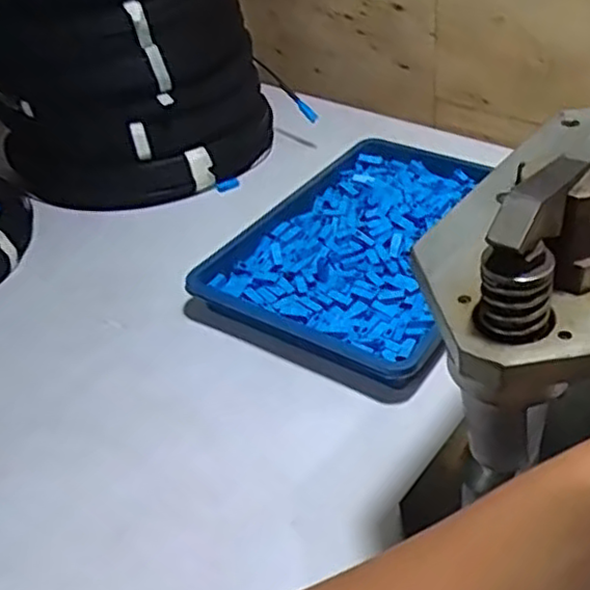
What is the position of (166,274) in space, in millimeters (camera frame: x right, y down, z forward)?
(-122, -19, 723)

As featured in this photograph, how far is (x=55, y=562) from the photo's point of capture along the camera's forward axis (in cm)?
48.1

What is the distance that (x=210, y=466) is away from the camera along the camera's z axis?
1.745 ft

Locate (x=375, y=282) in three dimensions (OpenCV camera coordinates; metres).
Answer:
(0.076, -0.012, 0.668)

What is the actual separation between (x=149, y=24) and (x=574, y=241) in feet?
1.822

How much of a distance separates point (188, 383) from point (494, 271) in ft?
1.276

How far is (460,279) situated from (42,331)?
46.8 cm

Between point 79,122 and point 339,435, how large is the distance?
49.0 cm

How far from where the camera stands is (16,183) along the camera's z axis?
0.919 meters

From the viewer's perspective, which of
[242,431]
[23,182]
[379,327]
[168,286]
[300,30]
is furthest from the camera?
[300,30]

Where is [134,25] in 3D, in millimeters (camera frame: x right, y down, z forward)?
(-148, -254, 710)

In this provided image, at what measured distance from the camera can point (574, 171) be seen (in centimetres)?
28.8

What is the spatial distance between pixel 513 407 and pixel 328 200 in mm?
475

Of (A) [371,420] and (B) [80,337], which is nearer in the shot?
(A) [371,420]

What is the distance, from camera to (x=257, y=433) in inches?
21.87

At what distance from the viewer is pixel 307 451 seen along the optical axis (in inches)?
21.13

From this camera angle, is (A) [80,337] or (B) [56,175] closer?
(A) [80,337]

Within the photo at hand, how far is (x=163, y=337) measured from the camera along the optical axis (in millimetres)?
678

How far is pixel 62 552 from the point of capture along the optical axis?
0.488 meters

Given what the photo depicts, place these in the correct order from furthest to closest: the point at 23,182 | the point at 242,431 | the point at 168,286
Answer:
the point at 23,182 > the point at 168,286 > the point at 242,431

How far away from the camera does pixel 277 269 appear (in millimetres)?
689

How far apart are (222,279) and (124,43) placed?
0.259 metres

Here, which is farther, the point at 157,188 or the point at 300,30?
the point at 300,30
